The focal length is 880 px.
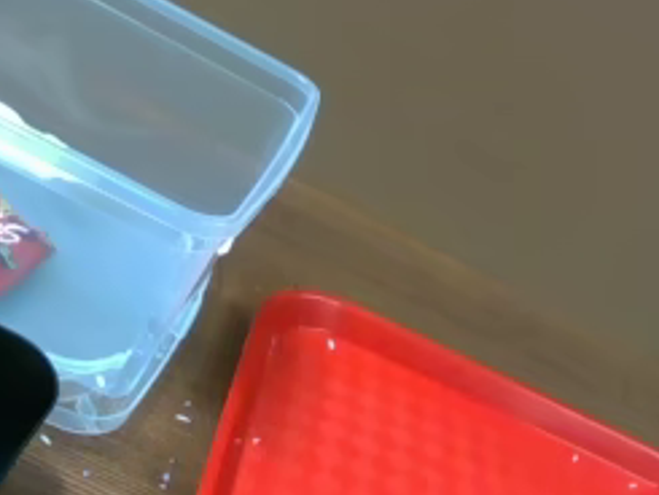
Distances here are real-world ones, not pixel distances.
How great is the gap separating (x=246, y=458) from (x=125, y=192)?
13.1 centimetres

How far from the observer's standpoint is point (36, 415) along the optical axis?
0.951 feet

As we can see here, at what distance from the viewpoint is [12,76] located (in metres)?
0.467

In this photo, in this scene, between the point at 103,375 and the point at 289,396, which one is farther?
the point at 289,396

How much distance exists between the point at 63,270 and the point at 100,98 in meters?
0.171

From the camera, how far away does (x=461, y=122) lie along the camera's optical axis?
0.589 metres

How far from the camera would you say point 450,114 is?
23.12 inches

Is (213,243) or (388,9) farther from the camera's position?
(388,9)

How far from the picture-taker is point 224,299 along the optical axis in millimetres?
449

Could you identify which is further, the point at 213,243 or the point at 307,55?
the point at 307,55

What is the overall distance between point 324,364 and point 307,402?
1.38 inches

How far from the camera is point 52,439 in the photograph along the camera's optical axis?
32.2 cm

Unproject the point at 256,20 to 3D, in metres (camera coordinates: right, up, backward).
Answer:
(-0.047, 0.147, -0.573)

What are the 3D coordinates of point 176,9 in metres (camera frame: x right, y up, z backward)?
(-0.075, 0.117, -0.435)

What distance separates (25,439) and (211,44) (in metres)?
0.222

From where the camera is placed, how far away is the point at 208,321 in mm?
427

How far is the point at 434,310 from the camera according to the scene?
54.8 centimetres

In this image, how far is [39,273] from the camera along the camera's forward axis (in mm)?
322

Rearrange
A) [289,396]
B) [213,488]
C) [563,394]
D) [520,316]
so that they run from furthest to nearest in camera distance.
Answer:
[520,316], [563,394], [289,396], [213,488]

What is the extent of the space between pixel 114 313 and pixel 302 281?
7.41 inches

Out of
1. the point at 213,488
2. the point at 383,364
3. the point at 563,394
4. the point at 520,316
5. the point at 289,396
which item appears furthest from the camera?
the point at 520,316

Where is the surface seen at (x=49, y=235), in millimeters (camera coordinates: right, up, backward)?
(-98, 4, -308)

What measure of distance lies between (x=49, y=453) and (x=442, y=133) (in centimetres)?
36.3
